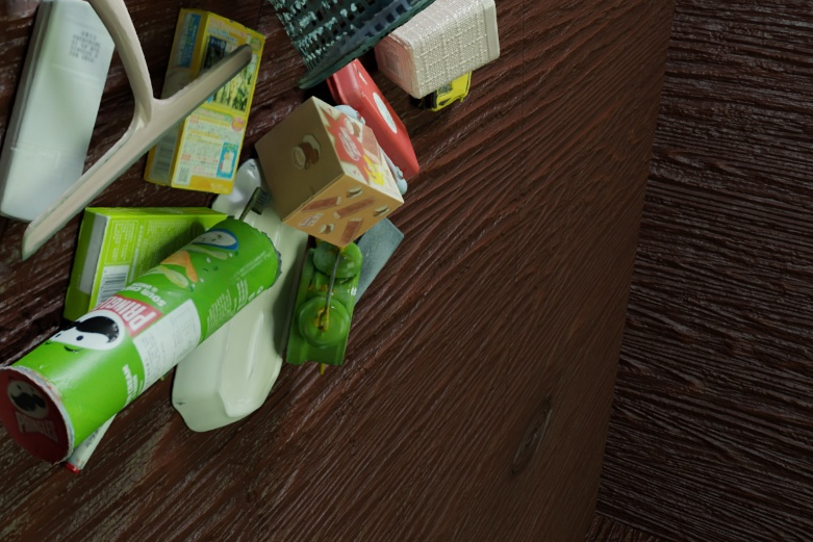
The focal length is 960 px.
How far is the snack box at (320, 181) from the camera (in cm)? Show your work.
Opposite edges: (284, 118), (367, 231)
Actual size ≈ 12.8 cm
Apparent size = sqrt((367 - 284)^2 + (231 - 118)^2) = 140 px
Depth = focal length * actual size / apparent size = 960 * 12.8 / 140 = 87.8 cm
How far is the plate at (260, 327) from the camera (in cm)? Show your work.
Opposite edges: (255, 160), (193, 431)
Actual size ≈ 26.2 cm
Apparent size = sqrt((255 - 193)^2 + (431 - 160)^2) = 278 px
Depth = focal length * actual size / apparent size = 960 * 26.2 / 278 = 90.5 cm
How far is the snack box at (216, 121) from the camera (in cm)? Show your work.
Opposite edges: (220, 15), (181, 189)
Actual size ≈ 14.5 cm
Apparent size = sqrt((220 - 181)^2 + (189 - 15)^2) = 178 px
Depth = focal length * actual size / apparent size = 960 * 14.5 / 178 = 78.2 cm
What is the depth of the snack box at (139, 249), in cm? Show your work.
Opposite edges: (65, 320), (222, 213)
Actual size ≈ 15.1 cm
Apparent size = sqrt((222 - 65)^2 + (320 - 213)^2) = 190 px
Depth = focal length * actual size / apparent size = 960 * 15.1 / 190 = 76.3 cm
